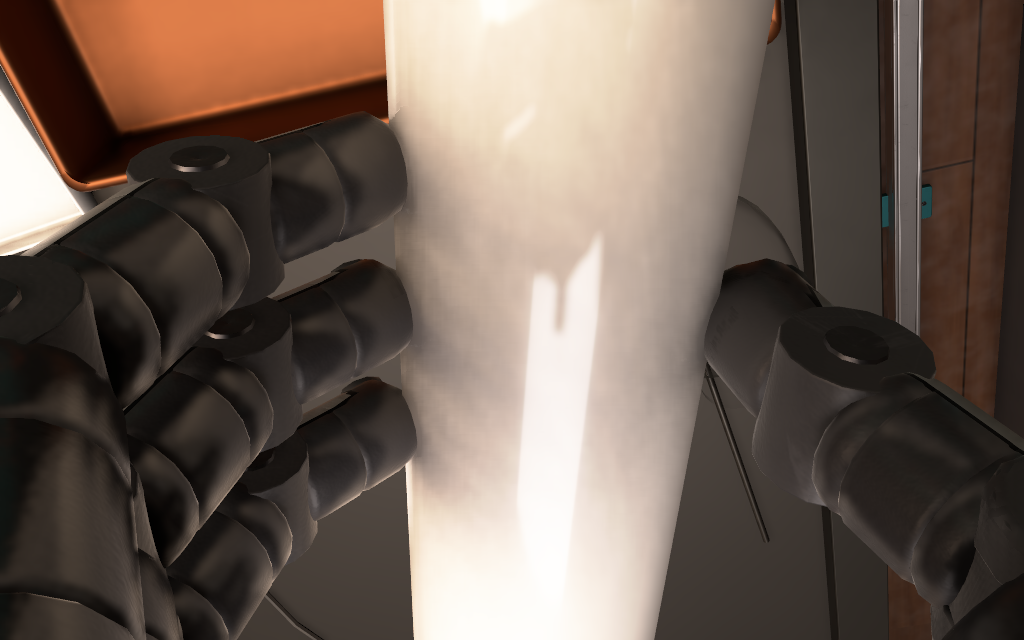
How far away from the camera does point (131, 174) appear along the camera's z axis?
98mm

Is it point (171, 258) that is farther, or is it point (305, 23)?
point (305, 23)

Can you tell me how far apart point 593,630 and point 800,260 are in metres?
0.56

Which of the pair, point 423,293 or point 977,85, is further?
point 977,85

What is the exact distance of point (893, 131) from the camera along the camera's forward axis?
1.36 m

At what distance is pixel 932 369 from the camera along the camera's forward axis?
0.354 ft

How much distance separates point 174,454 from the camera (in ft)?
0.32

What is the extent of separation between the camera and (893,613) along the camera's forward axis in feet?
6.74

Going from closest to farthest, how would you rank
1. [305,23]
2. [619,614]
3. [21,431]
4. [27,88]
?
[21,431]
[619,614]
[27,88]
[305,23]

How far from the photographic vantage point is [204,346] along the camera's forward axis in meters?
0.11

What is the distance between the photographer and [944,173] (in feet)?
4.72

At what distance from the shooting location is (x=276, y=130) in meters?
0.54

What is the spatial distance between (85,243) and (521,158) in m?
0.05

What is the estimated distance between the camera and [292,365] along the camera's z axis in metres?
0.12

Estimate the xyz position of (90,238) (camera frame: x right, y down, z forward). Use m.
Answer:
(-0.041, -0.008, 0.084)

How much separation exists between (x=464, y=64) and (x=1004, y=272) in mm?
1689

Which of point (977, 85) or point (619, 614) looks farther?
point (977, 85)

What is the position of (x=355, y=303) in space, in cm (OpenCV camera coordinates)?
(-2.2, -0.2, 12.3)

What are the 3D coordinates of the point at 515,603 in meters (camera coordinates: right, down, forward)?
(0.001, 0.048, 0.146)

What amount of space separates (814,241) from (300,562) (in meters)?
0.56

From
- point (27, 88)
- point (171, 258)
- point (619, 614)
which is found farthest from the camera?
point (27, 88)

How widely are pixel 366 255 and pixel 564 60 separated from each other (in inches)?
22.66
